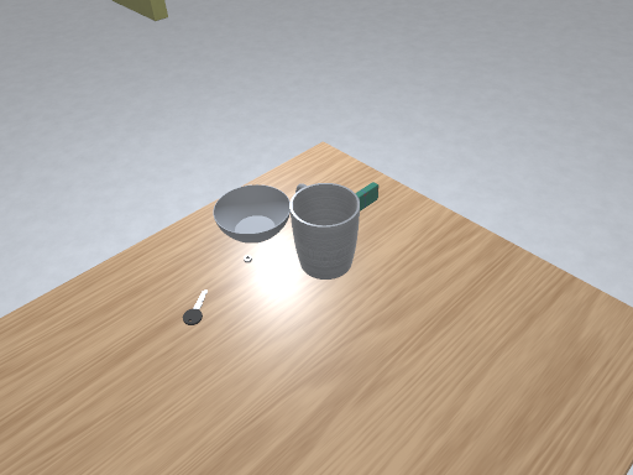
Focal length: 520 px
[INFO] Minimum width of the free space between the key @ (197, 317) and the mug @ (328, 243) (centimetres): 12.0
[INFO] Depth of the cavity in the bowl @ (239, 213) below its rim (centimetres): 3.8
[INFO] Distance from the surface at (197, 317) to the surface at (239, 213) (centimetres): 18.3
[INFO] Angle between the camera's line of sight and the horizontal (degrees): 43
